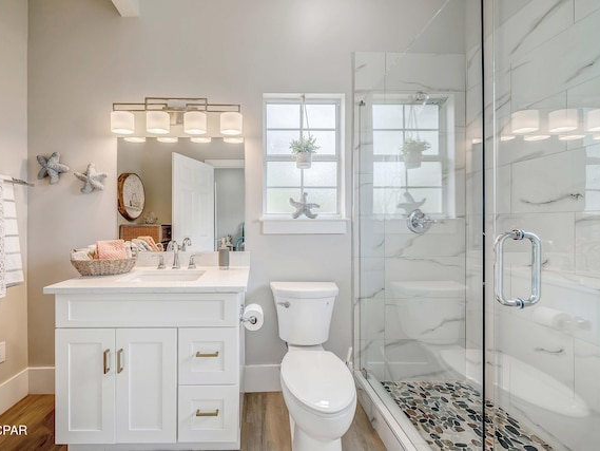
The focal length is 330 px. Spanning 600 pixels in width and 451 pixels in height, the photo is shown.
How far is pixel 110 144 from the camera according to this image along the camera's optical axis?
2.14 m

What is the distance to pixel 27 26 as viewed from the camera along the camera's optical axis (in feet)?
6.82

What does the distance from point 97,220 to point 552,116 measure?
99.4 inches

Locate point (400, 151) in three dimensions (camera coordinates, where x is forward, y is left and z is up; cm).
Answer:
(184, -55, 40)

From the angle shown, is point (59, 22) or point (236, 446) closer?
point (236, 446)

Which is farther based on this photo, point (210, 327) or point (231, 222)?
point (231, 222)

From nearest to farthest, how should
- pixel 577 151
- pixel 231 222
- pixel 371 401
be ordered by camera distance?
pixel 577 151, pixel 371 401, pixel 231 222

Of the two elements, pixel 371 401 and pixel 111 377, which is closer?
pixel 111 377

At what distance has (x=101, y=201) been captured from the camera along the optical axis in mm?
2134

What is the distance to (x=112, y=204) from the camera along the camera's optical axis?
2.14 meters

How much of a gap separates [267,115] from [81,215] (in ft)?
4.59

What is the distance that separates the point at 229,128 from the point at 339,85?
2.59 feet

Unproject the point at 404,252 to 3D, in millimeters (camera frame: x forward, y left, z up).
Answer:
(1802, -558, -147)

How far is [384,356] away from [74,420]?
161cm

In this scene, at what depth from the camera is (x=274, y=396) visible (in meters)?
2.16

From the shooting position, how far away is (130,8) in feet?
6.74

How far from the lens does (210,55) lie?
2170 mm

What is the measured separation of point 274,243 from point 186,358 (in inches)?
36.1

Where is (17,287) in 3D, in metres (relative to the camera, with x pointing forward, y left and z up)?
(2.03, 1.78, -0.39)

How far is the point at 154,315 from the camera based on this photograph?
157cm

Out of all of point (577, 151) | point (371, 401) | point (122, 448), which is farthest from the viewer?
point (371, 401)

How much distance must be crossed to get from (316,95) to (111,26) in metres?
1.41

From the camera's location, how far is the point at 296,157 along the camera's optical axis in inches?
87.8
